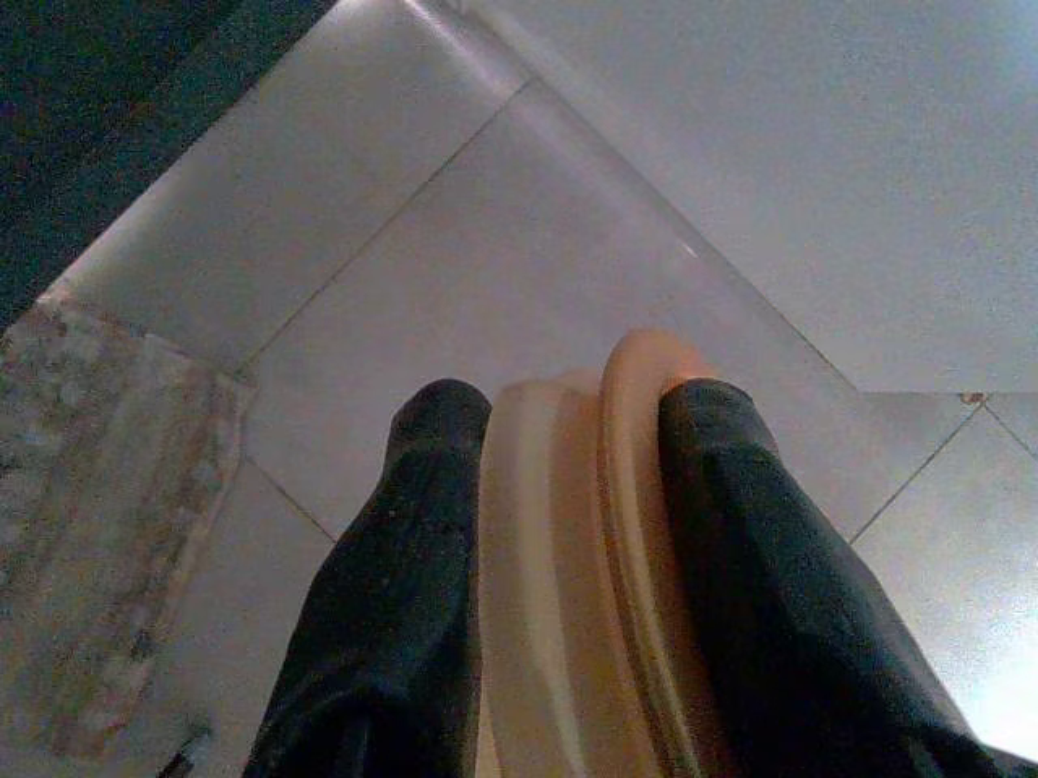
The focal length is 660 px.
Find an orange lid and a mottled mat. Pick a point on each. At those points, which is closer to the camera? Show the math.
Orange lid: at (578, 537), depth ≈ 7.0 cm
Mottled mat: at (99, 537), depth ≈ 66.4 cm
Depths: 7.0 < 66.4
Closer: orange lid
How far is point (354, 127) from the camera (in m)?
0.706
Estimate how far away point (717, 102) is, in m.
0.488
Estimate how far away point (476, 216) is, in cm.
70.3
